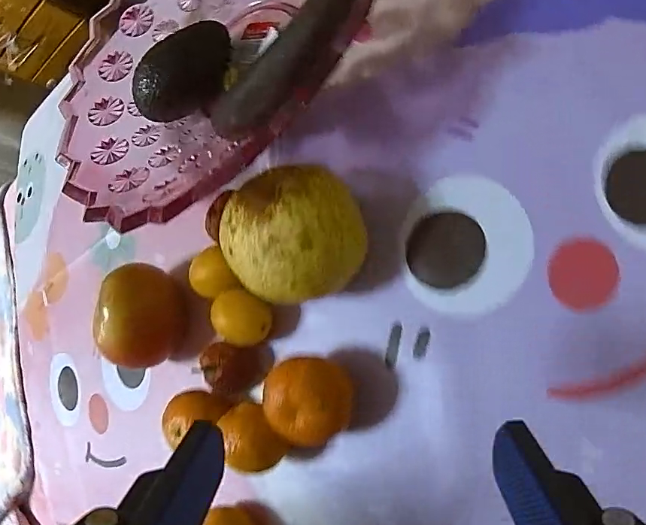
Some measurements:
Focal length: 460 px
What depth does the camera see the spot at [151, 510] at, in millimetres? About 75 millimetres.
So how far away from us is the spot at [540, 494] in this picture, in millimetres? It's roughly 75 millimetres from the lens.
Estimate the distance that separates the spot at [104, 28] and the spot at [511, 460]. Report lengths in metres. Around 0.389 metres, point to point.
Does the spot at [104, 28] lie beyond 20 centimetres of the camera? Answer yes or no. Yes
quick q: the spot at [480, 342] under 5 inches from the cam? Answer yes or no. No
